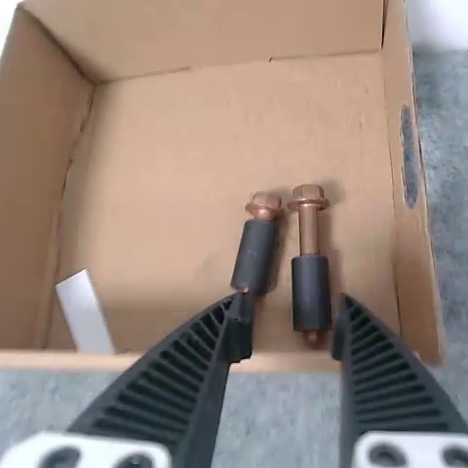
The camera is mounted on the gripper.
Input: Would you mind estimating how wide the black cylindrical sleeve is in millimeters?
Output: The black cylindrical sleeve: about 18mm.
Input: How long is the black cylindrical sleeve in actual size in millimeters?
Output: Roughly 35mm at its longest.
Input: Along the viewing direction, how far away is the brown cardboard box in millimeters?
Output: Roughly 233mm from the viewpoint.
